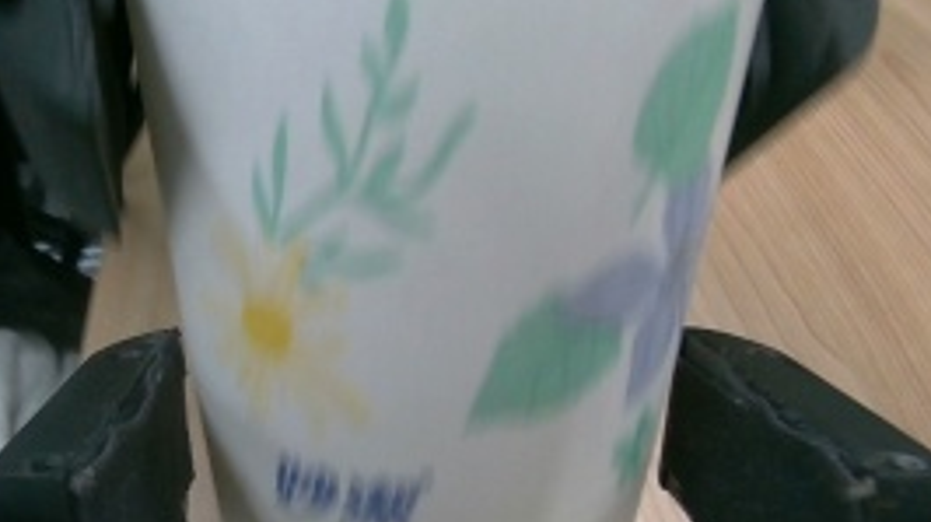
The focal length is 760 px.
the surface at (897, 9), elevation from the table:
0 millimeters
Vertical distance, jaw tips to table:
118 millimeters
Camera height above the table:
209 millimeters
